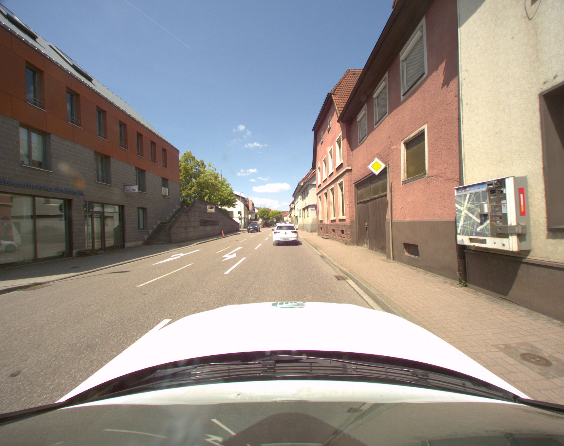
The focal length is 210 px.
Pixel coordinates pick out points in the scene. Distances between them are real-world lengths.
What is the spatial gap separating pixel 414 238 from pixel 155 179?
2002cm

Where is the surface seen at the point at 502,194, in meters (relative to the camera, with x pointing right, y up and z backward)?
(2.99, 0.38, -2.92)

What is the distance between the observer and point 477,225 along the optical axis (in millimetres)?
3393

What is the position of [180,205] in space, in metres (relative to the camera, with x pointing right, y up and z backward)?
(-12.07, 1.88, -24.26)

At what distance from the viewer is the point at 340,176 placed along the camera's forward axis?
12662 millimetres

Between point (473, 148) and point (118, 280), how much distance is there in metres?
9.16

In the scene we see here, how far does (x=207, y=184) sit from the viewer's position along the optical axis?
95.4 ft

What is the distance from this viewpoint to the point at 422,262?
5385 mm

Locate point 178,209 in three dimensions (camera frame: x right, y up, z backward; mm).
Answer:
(-11327, 1284, -22189)

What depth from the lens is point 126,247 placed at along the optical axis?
14694 millimetres

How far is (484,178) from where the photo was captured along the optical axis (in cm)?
353

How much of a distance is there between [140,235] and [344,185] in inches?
602

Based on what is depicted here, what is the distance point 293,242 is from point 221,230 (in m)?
19.4

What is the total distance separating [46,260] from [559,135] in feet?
54.6

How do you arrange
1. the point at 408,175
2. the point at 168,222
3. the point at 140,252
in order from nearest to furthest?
the point at 408,175
the point at 140,252
the point at 168,222

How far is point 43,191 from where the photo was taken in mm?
9659

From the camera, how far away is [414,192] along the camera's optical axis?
571 centimetres

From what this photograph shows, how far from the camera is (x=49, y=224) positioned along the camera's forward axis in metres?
24.8

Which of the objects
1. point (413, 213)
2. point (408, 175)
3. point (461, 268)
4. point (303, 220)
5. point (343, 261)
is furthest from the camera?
point (303, 220)

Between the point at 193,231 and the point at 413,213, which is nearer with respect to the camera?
the point at 413,213

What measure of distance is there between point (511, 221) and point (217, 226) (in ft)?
94.2

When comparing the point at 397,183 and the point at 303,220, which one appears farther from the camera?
the point at 303,220

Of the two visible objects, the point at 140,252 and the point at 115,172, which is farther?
the point at 115,172
